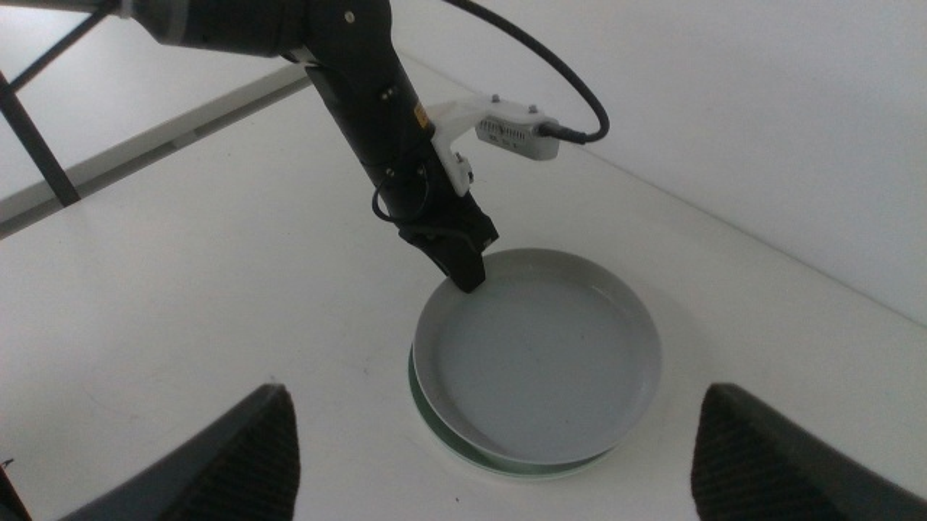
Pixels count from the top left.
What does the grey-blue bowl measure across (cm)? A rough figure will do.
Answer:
20 cm
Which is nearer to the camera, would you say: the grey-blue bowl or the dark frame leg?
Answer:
The grey-blue bowl
